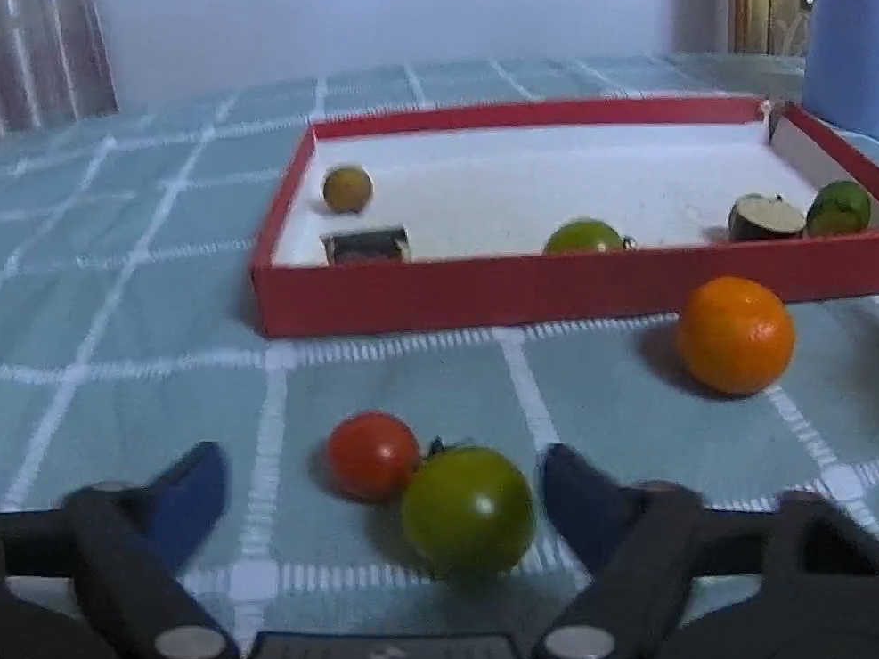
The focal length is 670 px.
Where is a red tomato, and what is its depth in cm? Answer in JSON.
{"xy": [371, 451], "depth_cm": 18.2}
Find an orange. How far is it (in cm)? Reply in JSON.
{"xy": [733, 329], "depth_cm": 19.8}
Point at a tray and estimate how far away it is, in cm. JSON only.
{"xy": [481, 185], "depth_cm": 37.2}
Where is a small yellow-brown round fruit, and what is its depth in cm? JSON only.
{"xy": [347, 193], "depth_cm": 34.8}
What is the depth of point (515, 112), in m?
0.400
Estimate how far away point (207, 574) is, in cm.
16.8
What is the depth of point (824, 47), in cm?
44.7
